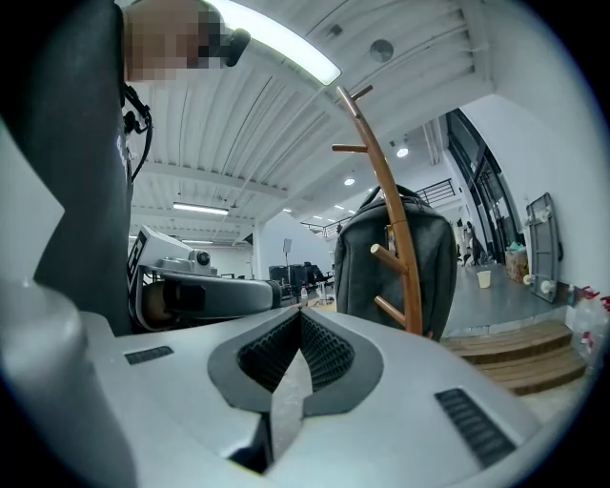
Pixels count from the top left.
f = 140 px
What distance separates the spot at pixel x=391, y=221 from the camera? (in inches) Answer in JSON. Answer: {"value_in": 10.1}
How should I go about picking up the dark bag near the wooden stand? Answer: Lift it gently by its top, keeping it clear of the wooden pegs so it doesn't snag or tip the stand.
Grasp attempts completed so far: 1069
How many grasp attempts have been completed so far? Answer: 1069 grasp attempts
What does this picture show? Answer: A fisheye view past a gripper's jaws shows a dark bag by a wooden coat stand in a bright indoor space, with a person at the left edge.
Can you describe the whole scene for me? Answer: The view looks out over a pale gripper with dark textured jaws into a large white room with a ribbed ceiling and bright lights. A curved wooden stand with pegs rises in front of a dark bag, and a person in dark clothing is at the left. Wooden steps lead up to a grey floor on the right, where a board with wheels leans against the wall.
